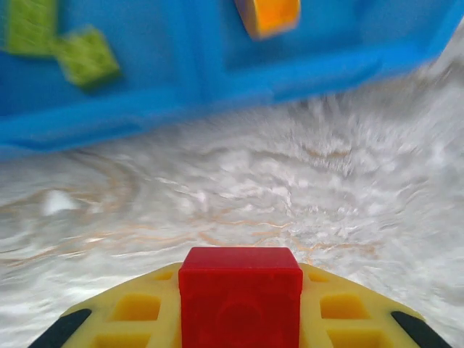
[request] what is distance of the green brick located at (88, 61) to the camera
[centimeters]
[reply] 19.1 cm
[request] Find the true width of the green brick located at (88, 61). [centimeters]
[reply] 3.5 cm
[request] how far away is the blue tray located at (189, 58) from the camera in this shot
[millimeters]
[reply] 139 mm
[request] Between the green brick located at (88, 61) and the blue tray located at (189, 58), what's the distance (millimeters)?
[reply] 96 mm
